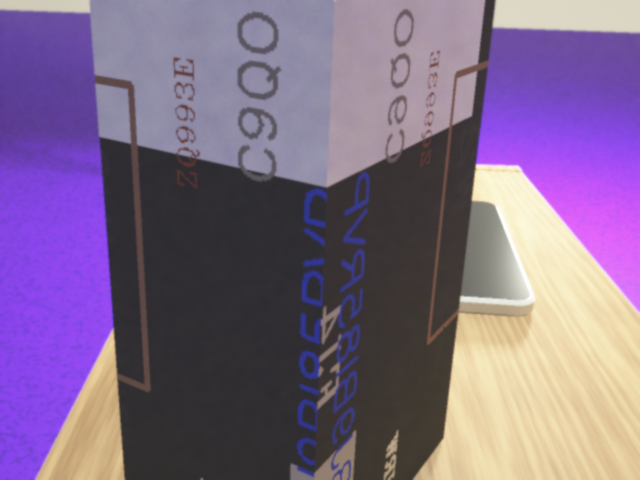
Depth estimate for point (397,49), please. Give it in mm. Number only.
160

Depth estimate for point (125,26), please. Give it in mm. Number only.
161

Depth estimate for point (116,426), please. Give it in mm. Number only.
260

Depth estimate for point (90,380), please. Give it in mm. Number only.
286

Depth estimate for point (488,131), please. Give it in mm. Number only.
2277

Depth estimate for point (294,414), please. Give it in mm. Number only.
170

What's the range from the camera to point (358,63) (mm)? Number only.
147

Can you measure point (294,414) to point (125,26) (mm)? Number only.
92

